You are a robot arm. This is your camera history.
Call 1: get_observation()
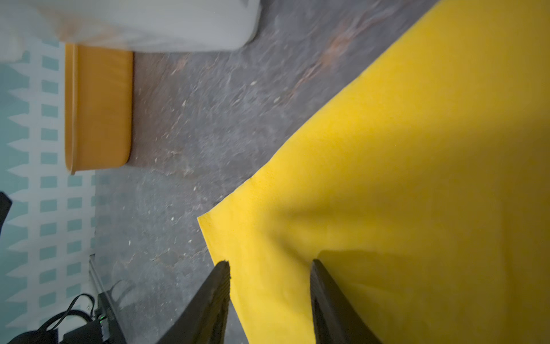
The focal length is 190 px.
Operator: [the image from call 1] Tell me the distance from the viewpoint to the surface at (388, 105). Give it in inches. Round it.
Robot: Roughly 3 inches
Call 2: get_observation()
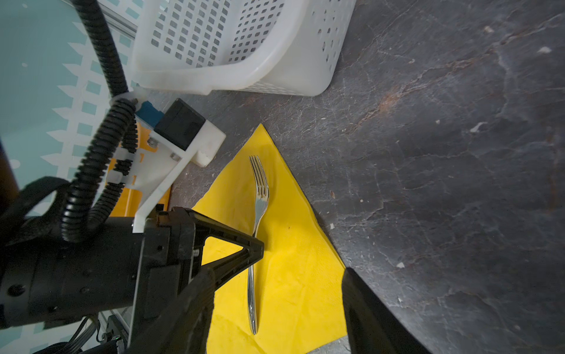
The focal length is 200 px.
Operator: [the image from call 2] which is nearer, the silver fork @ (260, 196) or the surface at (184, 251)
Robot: The surface at (184, 251)
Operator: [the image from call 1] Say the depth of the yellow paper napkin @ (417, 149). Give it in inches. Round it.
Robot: Roughly 3 inches
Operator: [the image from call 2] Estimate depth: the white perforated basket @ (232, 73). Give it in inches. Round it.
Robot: Roughly 4 inches
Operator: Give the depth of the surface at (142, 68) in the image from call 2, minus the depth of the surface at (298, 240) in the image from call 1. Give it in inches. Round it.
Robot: 5 inches
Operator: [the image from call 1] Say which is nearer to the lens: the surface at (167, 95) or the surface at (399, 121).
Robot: The surface at (399, 121)
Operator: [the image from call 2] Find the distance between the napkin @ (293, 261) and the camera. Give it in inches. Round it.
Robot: Roughly 7 inches
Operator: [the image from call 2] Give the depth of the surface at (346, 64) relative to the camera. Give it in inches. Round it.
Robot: Roughly 7 inches
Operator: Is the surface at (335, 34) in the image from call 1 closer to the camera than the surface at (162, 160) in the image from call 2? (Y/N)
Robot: Y
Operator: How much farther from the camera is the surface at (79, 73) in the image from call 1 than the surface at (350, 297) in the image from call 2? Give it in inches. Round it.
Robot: 6 inches
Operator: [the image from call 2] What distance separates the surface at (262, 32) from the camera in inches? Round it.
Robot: Roughly 10 inches
